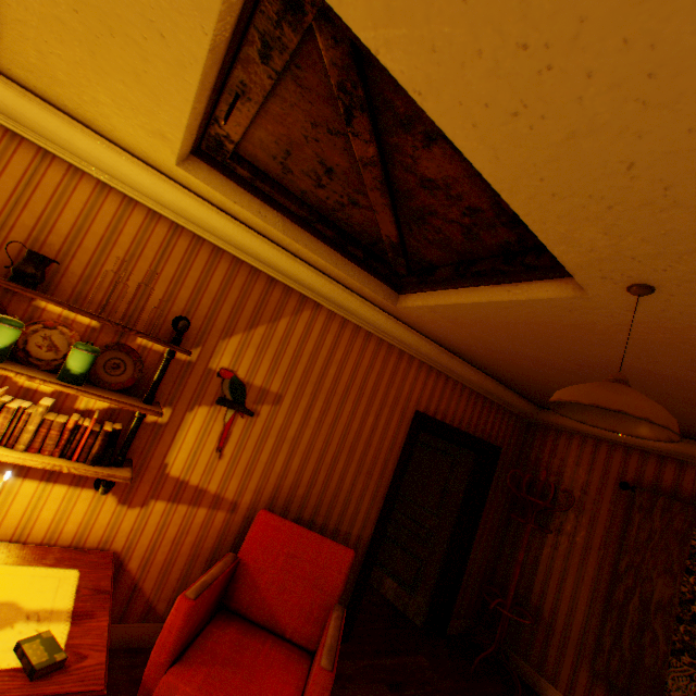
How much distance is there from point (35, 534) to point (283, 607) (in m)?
1.70

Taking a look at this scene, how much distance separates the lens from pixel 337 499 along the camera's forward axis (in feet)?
11.3

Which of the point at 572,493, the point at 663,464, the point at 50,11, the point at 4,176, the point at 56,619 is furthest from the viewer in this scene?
the point at 572,493

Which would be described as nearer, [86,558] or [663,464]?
[86,558]

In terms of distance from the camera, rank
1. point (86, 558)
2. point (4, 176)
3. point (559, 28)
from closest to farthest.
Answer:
point (559, 28) < point (4, 176) < point (86, 558)

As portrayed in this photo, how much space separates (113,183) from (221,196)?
688mm

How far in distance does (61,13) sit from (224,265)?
1.53 m

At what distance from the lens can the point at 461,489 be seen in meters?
4.62

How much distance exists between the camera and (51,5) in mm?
1356

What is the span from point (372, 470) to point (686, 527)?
10.4 feet

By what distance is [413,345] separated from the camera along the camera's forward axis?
378 cm

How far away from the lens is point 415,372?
12.8 ft

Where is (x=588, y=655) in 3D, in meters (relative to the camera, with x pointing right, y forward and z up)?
(2.59, 3.74, -3.30)

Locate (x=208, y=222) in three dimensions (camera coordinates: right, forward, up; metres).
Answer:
(-1.05, 2.60, 0.94)

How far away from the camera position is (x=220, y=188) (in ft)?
7.71

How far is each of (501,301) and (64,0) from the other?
2534mm

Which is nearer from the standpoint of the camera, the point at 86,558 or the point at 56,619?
the point at 56,619

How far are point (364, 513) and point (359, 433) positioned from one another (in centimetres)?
87

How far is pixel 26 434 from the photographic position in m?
1.96

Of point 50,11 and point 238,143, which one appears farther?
point 238,143

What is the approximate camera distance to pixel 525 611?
13.0ft

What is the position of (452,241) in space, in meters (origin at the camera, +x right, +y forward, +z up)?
(0.69, 2.29, 0.70)

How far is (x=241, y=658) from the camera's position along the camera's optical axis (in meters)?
2.12
